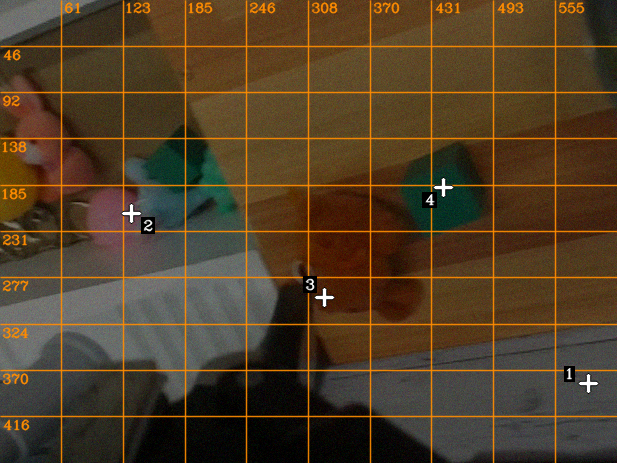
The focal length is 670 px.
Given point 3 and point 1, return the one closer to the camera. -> Point 1.
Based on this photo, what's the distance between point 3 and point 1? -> 13.2 cm.
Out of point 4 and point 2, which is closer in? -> Point 4.
